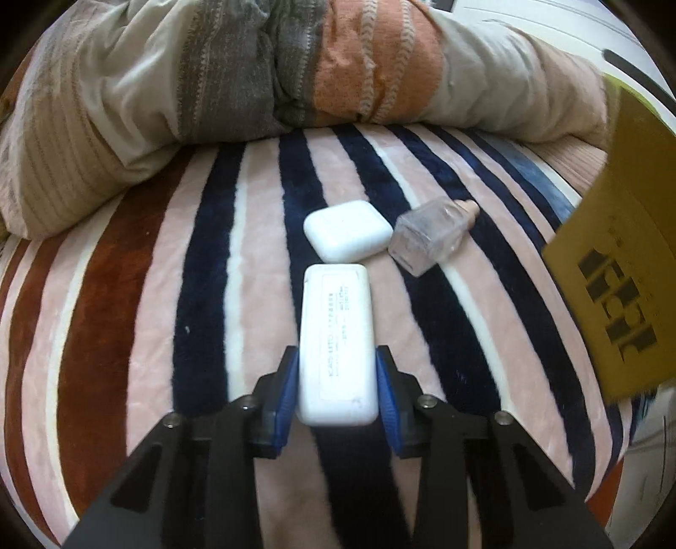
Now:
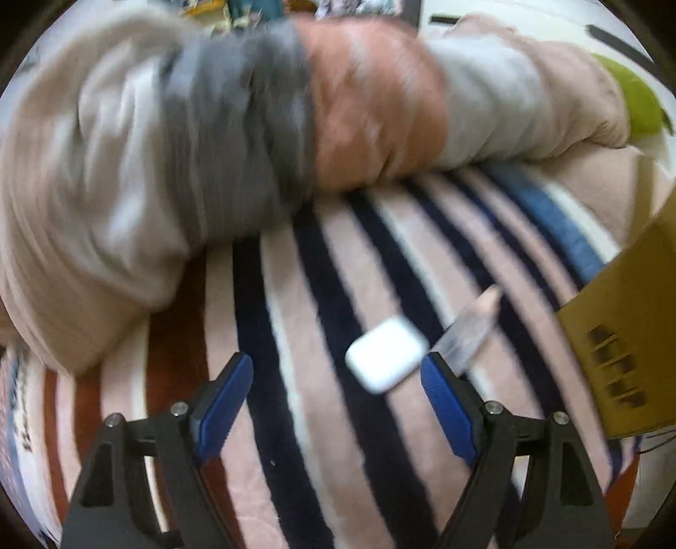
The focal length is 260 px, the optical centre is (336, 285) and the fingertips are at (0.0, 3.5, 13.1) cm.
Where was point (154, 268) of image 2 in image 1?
[144, 134]
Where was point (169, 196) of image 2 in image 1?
[180, 65]
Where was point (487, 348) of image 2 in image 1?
[462, 254]
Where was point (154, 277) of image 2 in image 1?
[141, 139]
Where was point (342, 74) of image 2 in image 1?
[352, 15]
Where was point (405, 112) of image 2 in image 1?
[402, 54]
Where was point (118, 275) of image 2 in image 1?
[112, 124]
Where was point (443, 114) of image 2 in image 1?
[436, 64]
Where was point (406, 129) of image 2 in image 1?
[400, 69]
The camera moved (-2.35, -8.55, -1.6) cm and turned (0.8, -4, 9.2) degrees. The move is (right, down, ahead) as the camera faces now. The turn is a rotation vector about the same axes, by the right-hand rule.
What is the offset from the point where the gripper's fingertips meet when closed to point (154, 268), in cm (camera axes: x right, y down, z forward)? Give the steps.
Same point in image 1: (144, 134)
Lens distortion: too large to triangulate
Estimated depth ≈ 16.7 cm
Right of the camera ≈ -14.4 cm
Down from the camera ≈ -1.3 cm
From the fingertips = (right, down, depth) - fingertips = (-14.4, -1.3, 16.7) - (0.0, 3.5, 13.1) = (-14.4, -4.8, 3.6) cm
Would the fingertips close on that exact spot? no
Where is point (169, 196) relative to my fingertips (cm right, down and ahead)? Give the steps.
Same point in image 1: (180, 65)
Lens distortion: too large to triangulate
Estimated depth ≈ 14.2 cm
Right of the camera ≈ -11.3 cm
Down from the camera ≈ -6.0 cm
From the fingertips = (right, down, depth) - fingertips = (-11.3, -6.0, 14.2) - (0.0, 3.5, 13.1) = (-11.3, -9.5, 1.1) cm
Would the fingertips close on that exact spot? no
